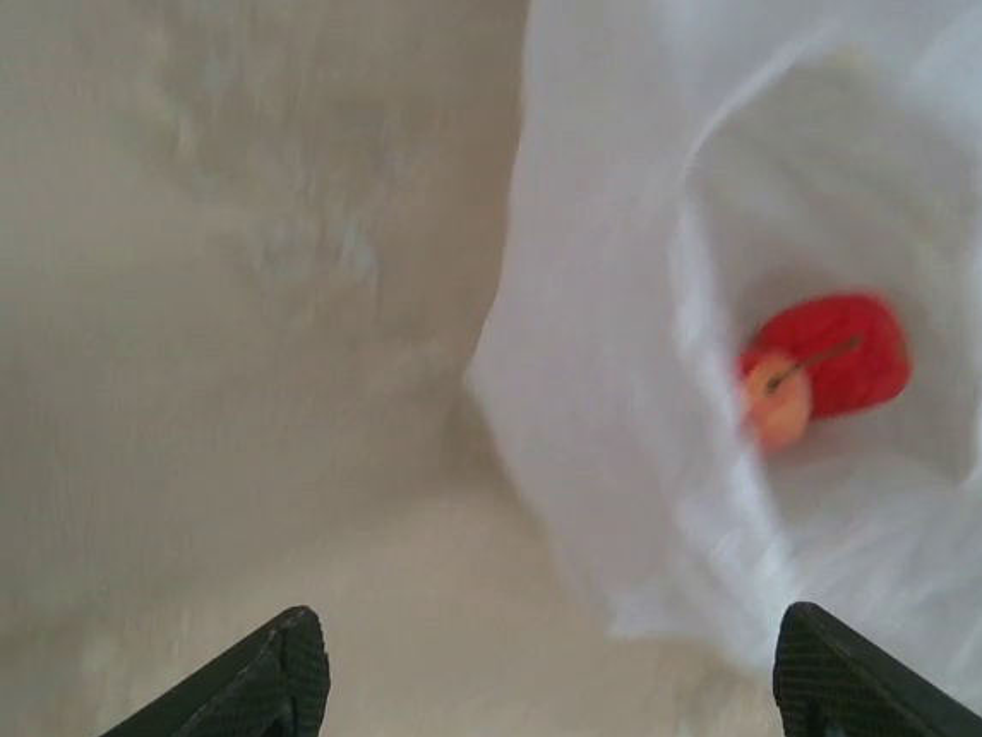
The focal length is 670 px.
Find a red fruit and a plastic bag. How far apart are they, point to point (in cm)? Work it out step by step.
Red fruit: pixel (847, 338), depth ~ 26.0 cm
Plastic bag: pixel (732, 161), depth ~ 31.9 cm
Offset across the image ~ 9.5 cm
Depth offset = 31.9 - 26.0 = 5.9 cm
Straight-line distance = sqrt(offset across the image**2 + depth offset**2) = sqrt(9.5**2 + 5.9**2) = 11.2 cm
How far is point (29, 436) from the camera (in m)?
0.168
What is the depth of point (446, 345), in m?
0.238
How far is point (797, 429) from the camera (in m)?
0.271
